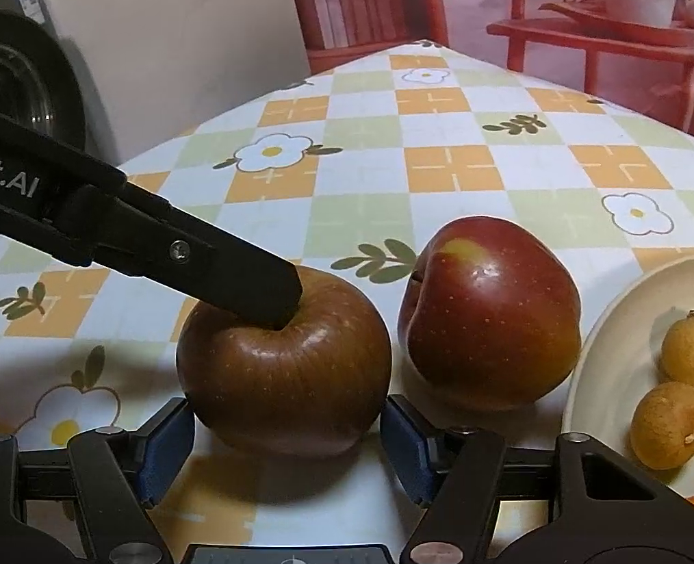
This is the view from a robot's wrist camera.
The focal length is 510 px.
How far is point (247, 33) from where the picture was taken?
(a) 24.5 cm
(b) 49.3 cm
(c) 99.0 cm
c
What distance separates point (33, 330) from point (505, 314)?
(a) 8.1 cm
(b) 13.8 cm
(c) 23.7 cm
c
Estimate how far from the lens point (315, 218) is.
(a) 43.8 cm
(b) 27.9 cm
b
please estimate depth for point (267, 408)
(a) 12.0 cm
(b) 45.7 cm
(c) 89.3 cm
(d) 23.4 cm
a
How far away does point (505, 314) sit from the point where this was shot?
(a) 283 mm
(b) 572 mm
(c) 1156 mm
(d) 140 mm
d
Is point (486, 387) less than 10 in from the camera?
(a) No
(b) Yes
b
